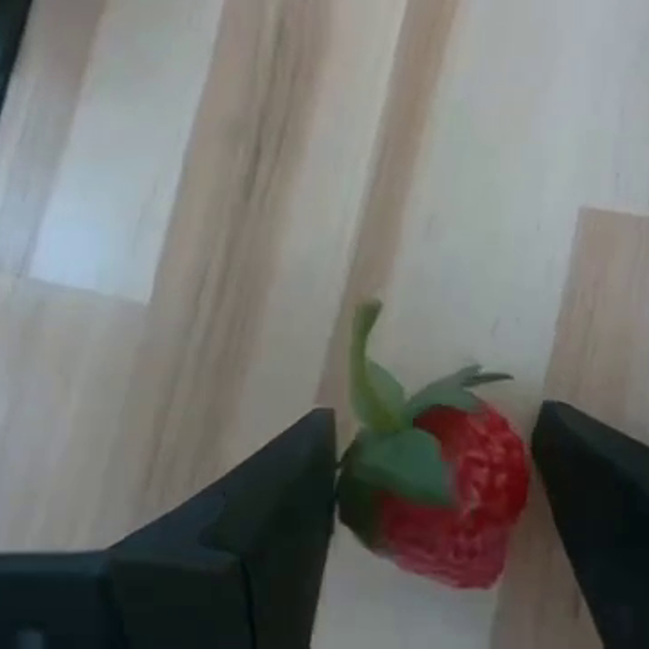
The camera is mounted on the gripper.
Q: How far does the red strawberry at pixel x=442, y=491 sit from the gripper fingertips? Measure in cm. A rough figure will do. Number only.
A: 2
